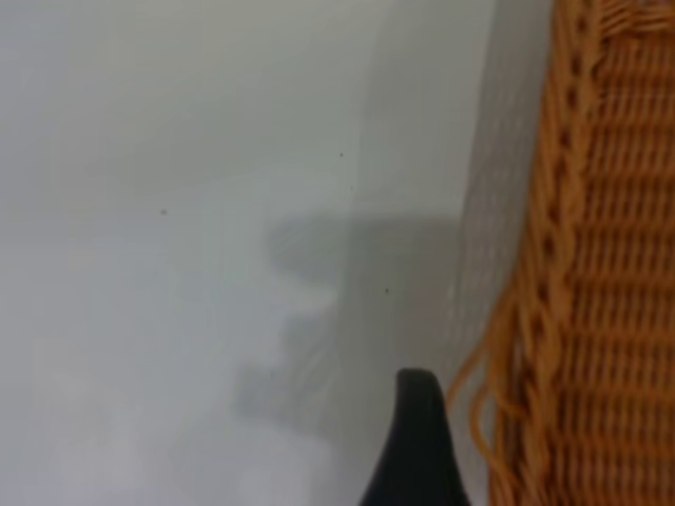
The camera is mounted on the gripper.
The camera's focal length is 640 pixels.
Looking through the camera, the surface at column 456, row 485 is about 3.5 in away.
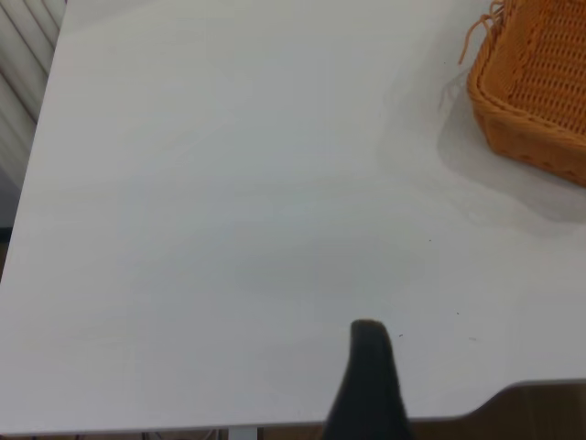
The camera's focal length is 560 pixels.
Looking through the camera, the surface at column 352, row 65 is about 24.2 in away.
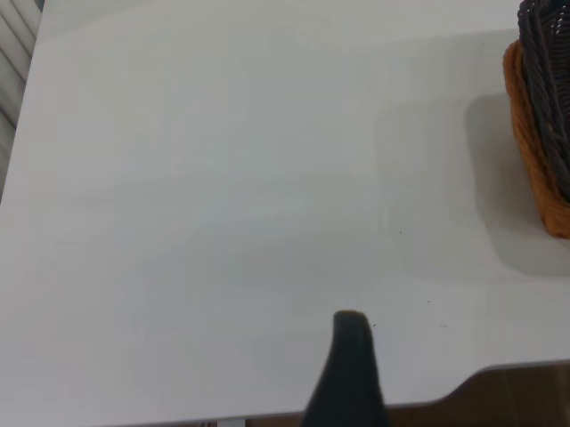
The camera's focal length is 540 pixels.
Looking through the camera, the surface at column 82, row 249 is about 20.6 in away.
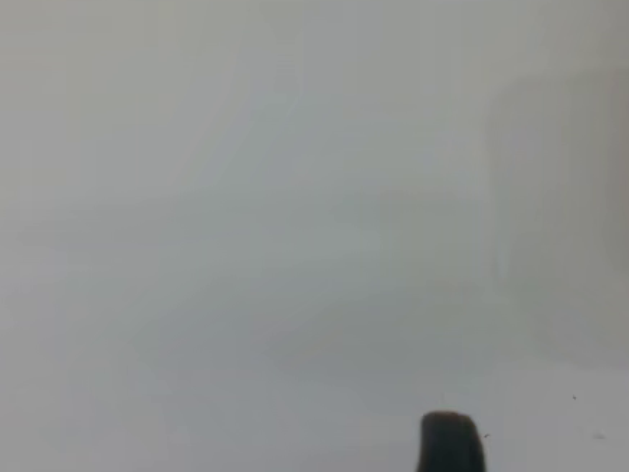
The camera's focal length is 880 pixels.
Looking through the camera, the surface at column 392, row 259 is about 20.5 in away.
